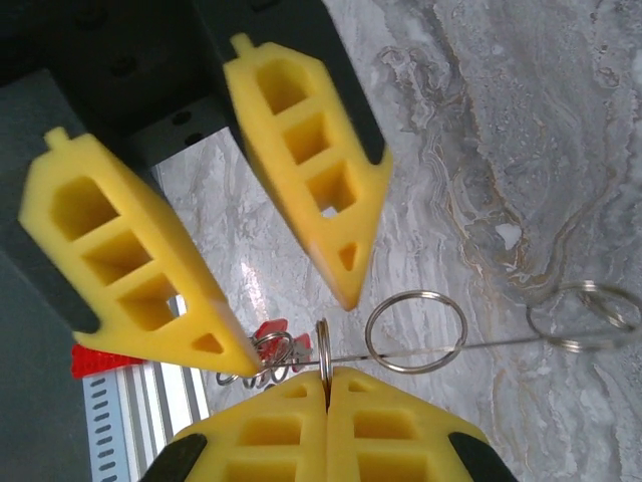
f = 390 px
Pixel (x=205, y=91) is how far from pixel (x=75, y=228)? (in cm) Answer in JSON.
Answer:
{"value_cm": 5.8}
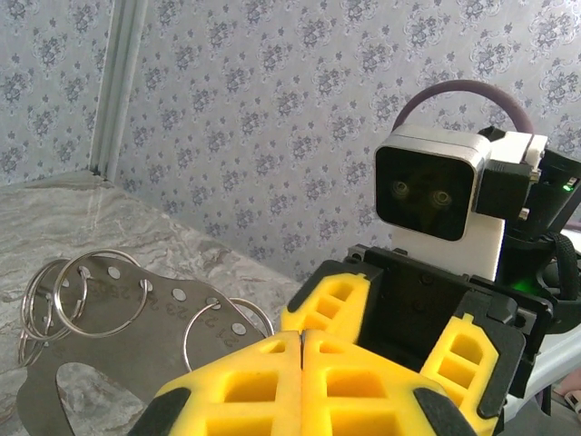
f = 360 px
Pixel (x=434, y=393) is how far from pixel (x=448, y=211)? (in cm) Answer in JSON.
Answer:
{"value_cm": 9.9}
